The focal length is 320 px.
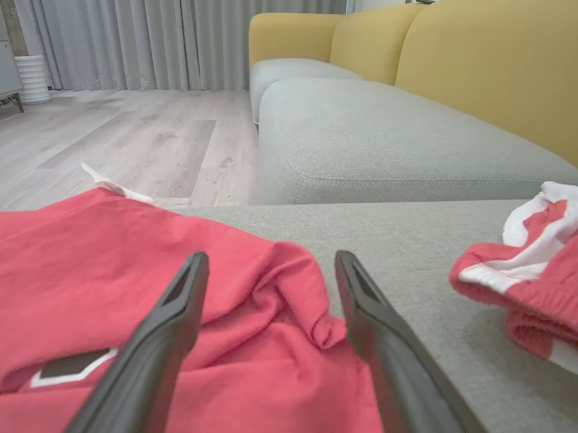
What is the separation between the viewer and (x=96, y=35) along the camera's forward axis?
2950 mm

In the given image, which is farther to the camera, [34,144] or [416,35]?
[34,144]

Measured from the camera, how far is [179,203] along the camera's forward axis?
3.620 feet

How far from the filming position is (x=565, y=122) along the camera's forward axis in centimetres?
68.6

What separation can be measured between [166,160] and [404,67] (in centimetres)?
113.0

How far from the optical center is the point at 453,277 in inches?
6.39

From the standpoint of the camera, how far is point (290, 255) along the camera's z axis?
0.17 meters

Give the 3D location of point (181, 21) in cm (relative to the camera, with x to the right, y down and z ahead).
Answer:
(-101.5, -184.2, 300.4)

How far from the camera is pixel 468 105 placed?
0.99m

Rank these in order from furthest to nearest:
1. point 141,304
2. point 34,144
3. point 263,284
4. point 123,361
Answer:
point 34,144 > point 263,284 > point 141,304 > point 123,361

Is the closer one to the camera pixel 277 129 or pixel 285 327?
pixel 285 327

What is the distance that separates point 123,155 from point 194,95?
1721 millimetres

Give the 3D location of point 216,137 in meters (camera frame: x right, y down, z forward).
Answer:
(-0.416, -0.451, 1.824)

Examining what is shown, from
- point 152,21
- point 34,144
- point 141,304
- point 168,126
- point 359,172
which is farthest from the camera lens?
point 152,21

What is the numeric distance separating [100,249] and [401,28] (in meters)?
1.66

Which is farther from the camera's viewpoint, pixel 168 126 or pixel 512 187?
pixel 168 126

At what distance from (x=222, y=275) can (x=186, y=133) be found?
1.87 m

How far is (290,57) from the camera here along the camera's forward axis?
2.52 meters

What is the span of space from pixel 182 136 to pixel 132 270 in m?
1.81

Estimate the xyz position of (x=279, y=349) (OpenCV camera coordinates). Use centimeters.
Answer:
(-0.5, 6.4, 14.8)

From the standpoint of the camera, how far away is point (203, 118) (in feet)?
7.24

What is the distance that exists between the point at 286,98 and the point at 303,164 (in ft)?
1.73

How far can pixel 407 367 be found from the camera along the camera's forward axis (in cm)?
6.5
